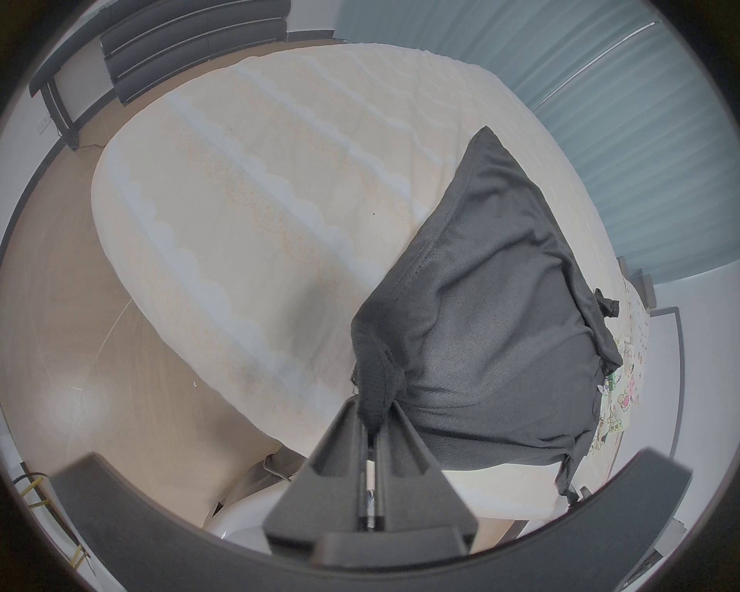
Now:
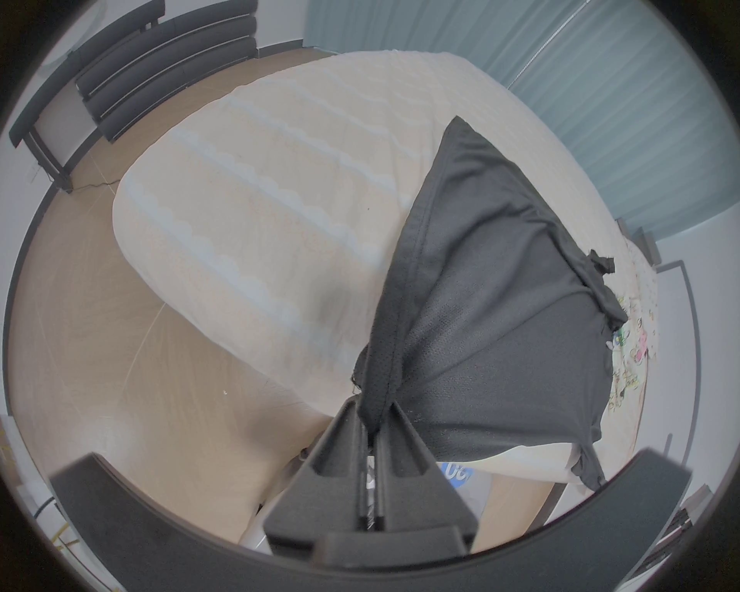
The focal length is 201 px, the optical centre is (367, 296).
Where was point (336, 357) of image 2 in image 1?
[307, 400]
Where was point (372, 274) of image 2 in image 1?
[366, 299]
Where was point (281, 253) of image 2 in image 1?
[254, 256]
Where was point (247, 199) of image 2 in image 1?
[226, 180]
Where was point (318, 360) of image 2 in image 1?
[284, 399]
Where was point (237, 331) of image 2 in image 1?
[190, 347]
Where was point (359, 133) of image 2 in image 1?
[377, 124]
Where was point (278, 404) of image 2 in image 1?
hidden
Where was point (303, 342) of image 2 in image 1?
[267, 376]
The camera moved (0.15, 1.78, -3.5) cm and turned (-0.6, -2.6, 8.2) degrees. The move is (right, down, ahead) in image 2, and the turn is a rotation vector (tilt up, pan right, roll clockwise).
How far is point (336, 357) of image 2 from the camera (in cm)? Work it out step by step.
In image 1: (307, 400)
Lens distortion: too large to triangulate
Estimated depth ~ 14.2 cm
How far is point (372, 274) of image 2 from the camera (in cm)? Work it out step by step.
In image 1: (366, 299)
Lens distortion: small
With the camera's turn undone = (366, 299) rotated by (0.6, 2.6, -8.2) degrees = (375, 296)
Disparity in y = 296 - 274 = 22 px
Pixels from centre = 296 - 296 = 0 px
Depth = (focal length * move down - pixels from centre * move ahead) / disparity = (201 * 1.78 - 0 * (-3.5)) / 22 = (357.78 - 0) / 22 = 357.78 / 22 = 16.3 cm
